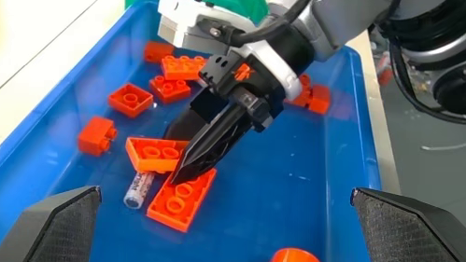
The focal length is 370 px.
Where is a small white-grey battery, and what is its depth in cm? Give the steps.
Pixel: (138, 188)
Edges: (130, 207), (146, 173)
Size in pixels = √((146 − 130)² + (207 − 173)²) = 38 px
Real size ≈ 2.6 cm
Depth = focal length × real size / size in pixels = 370 × 2.6 / 38 = 25.3 cm
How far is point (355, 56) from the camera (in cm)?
35.4
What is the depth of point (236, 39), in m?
0.228
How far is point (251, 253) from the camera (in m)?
0.251
